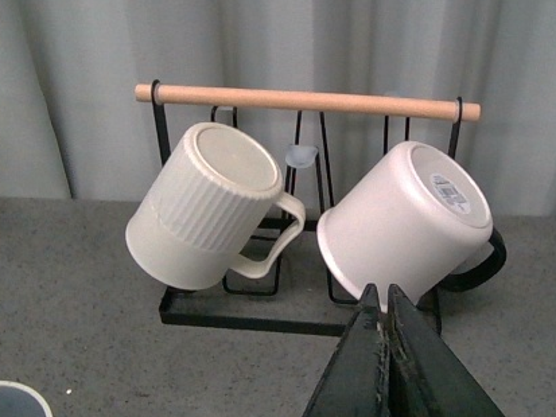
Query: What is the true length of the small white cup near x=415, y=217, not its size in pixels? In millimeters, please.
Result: About 117 millimeters
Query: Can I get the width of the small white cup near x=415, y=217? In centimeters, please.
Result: About 8.4 centimeters
